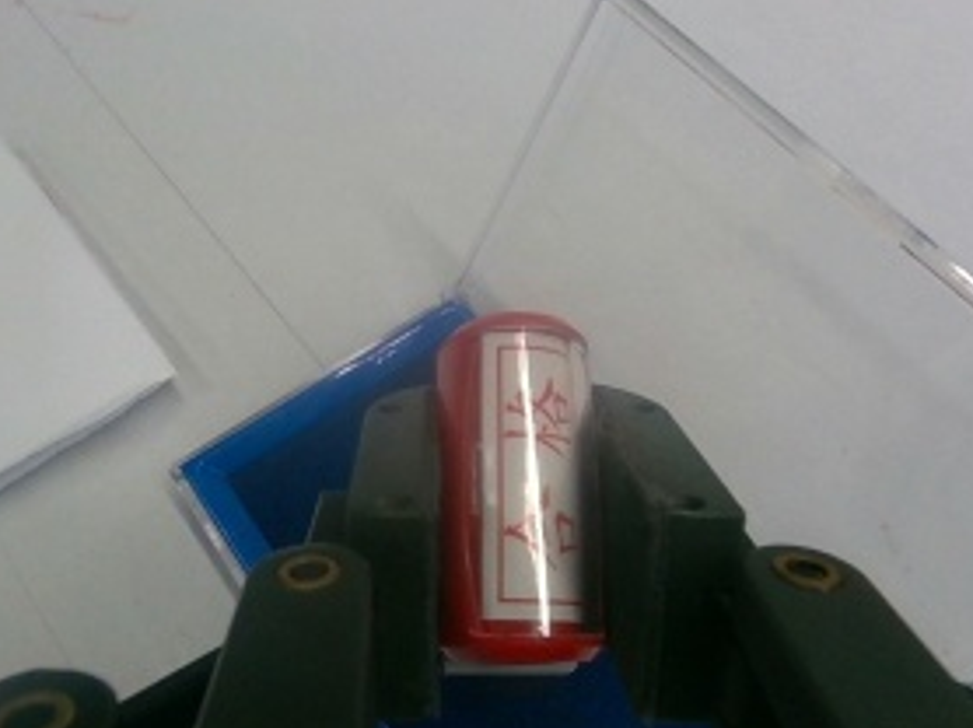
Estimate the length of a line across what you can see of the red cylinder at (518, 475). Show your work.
Physical span ≈ 4.5 cm
Edges: (516, 313), (521, 662)
Apparent span = √((521 − 516)² + (662 − 313)²) = 349 px
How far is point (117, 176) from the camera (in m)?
0.24
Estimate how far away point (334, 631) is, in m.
0.06
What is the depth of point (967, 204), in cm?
24.1
